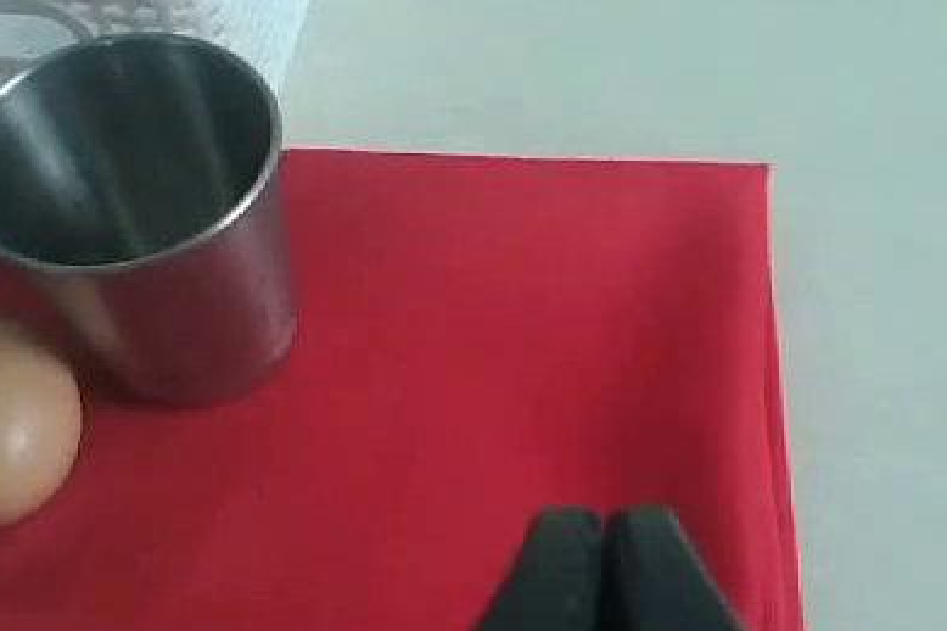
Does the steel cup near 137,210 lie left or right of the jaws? Left.
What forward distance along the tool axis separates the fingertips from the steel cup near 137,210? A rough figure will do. 9 in.
